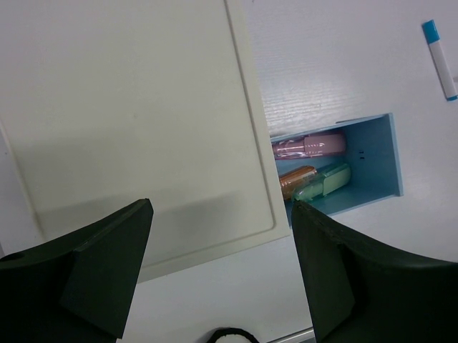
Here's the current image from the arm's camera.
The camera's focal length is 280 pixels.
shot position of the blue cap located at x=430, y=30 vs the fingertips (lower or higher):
Higher.
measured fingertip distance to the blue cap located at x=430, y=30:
17.6 inches.
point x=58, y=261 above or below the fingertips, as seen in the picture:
Below.
